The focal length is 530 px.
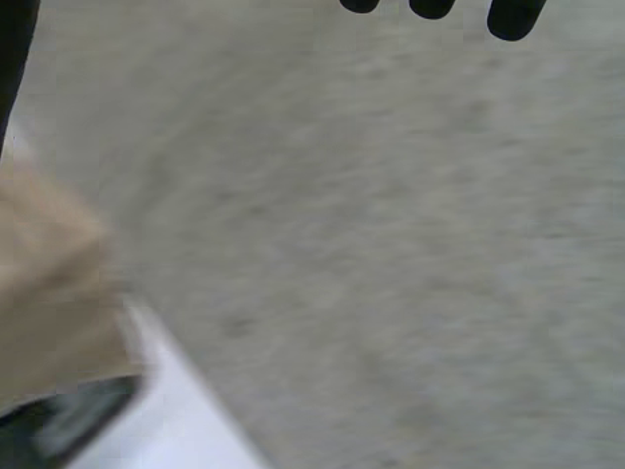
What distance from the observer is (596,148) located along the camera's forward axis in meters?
0.51

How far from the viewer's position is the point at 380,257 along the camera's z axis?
1.777ft

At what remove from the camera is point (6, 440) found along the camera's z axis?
0.29 metres

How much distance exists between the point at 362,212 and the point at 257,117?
0.491ft

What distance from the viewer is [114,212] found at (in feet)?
1.91

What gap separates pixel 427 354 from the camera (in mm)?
538

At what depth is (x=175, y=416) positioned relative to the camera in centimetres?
52.0

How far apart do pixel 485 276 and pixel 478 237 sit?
38 millimetres

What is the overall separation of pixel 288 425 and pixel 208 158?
11.55 inches

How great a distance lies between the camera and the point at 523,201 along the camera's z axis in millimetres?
520

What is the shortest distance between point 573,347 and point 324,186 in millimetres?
277

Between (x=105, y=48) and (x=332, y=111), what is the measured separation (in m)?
0.28

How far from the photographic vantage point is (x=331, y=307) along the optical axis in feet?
1.81

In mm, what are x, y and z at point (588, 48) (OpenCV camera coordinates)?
(259, -175, 507)

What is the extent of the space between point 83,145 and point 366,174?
32.5 cm

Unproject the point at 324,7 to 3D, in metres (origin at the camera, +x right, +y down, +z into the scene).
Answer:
(0.013, -0.238, 0.542)

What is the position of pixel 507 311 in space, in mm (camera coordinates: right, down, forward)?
(185, 72, 525)

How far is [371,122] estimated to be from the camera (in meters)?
0.54
